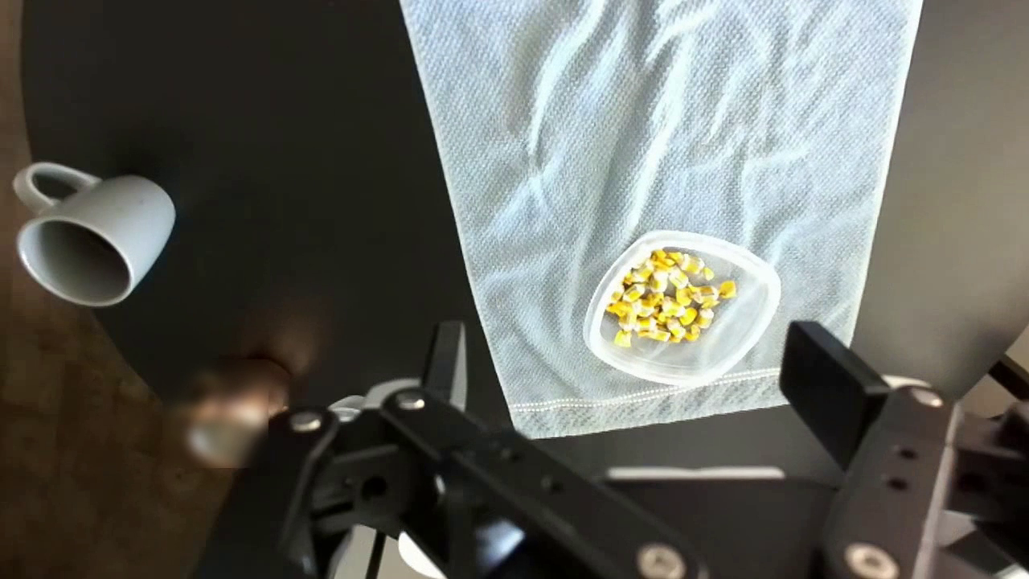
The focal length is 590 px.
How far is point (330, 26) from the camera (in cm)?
48.7
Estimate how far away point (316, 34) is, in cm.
49.1
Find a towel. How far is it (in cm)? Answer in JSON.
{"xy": [637, 117], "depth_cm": 52.8}
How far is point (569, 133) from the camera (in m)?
0.54
